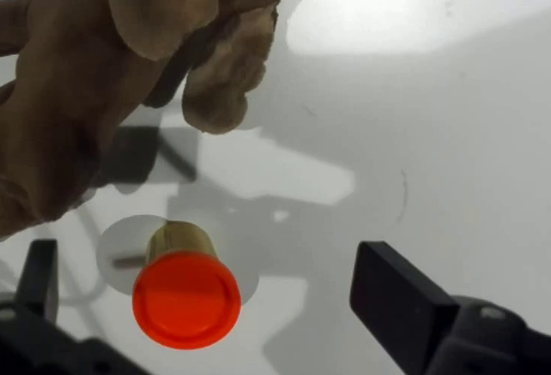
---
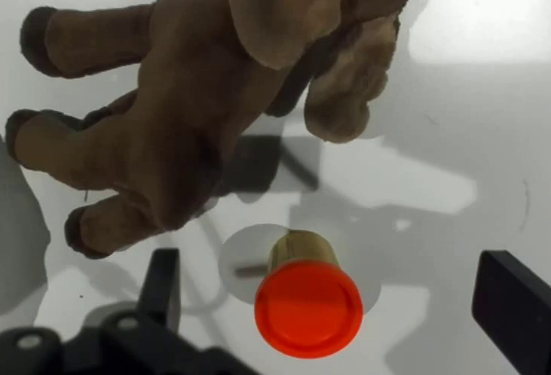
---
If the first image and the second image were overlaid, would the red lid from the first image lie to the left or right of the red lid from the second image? left
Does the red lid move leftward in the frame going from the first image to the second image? no
